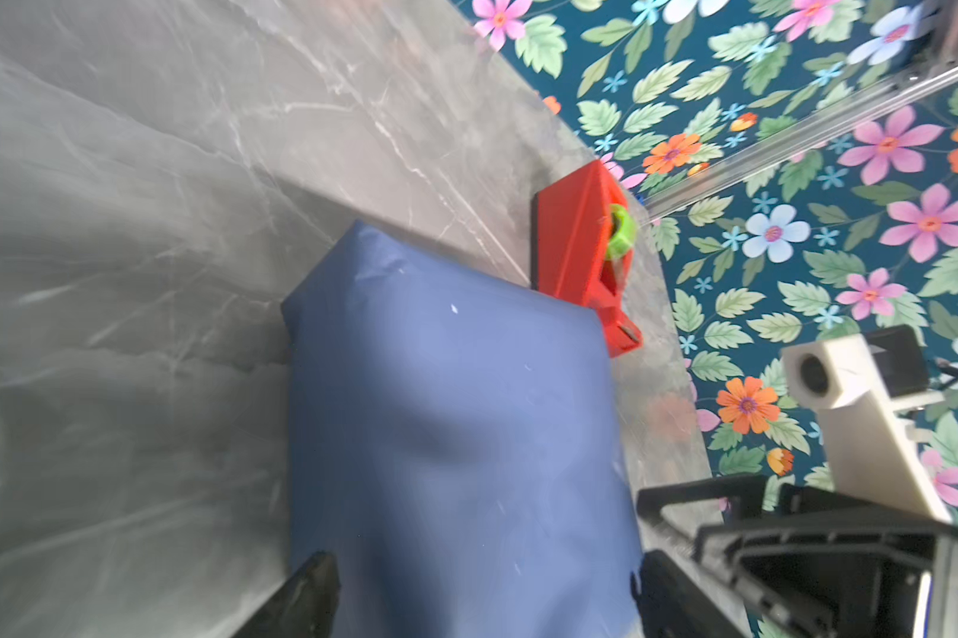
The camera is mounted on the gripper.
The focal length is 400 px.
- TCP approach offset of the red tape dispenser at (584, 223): 26.0 centimetres.
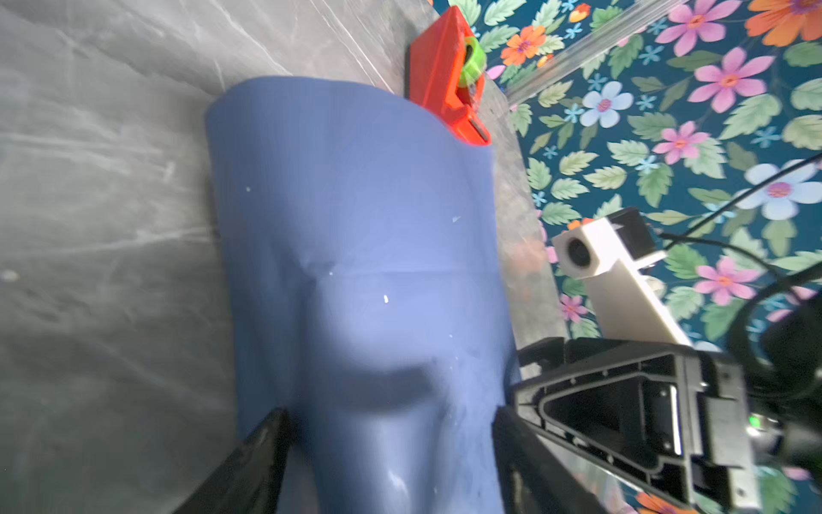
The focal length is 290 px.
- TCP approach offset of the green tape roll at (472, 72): 27.6 centimetres.
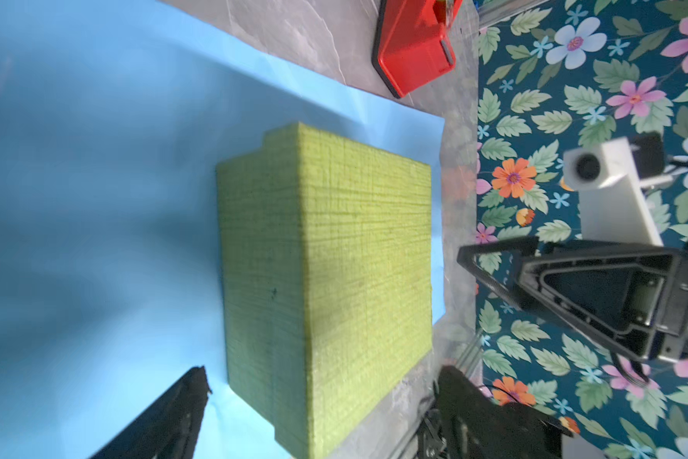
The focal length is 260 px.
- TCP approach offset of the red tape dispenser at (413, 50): 23.1 centimetres.
